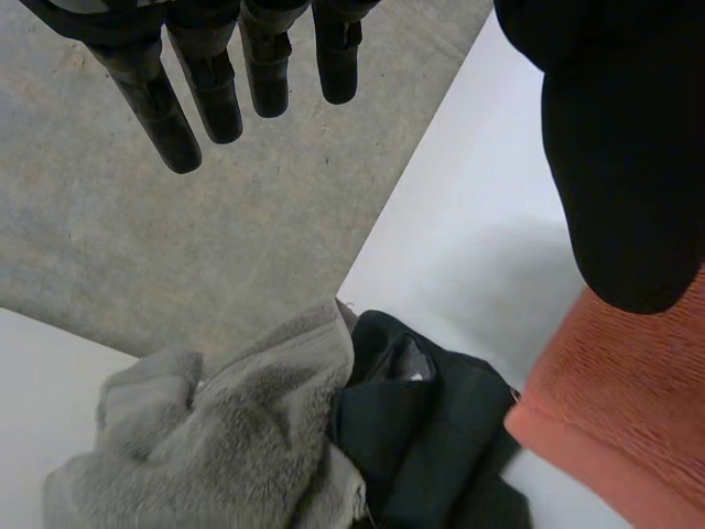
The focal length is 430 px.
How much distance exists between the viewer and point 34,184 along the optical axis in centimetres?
52.1

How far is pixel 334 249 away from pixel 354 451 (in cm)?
41.3

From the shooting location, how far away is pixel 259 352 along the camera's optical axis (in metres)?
0.300

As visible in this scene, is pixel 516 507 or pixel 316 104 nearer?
pixel 516 507

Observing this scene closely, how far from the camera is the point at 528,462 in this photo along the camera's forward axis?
20.2 cm

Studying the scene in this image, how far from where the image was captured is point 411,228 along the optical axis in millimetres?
473

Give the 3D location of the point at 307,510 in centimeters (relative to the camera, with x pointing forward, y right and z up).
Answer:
(21.2, -2.3, -12.0)

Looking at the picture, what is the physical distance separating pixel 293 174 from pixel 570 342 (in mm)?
454

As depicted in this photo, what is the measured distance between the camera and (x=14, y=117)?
19.63 inches

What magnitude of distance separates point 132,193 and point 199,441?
0.435 meters

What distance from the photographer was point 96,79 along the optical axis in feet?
1.653

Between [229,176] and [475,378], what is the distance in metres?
0.447

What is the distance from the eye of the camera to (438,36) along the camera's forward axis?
56.4 cm

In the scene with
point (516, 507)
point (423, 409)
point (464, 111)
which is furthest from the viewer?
point (464, 111)

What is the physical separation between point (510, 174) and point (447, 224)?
0.078m

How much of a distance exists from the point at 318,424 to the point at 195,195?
420 millimetres

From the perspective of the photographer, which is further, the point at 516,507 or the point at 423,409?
the point at 423,409

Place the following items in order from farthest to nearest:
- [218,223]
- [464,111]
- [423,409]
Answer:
[218,223]
[464,111]
[423,409]

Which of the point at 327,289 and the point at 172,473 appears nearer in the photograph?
the point at 172,473

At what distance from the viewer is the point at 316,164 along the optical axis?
0.579 meters

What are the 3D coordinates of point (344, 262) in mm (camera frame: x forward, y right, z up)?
(622, -13, 8)

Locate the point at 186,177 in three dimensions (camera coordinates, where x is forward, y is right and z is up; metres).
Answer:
(0.552, -0.214, 0.116)

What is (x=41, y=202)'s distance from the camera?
528mm
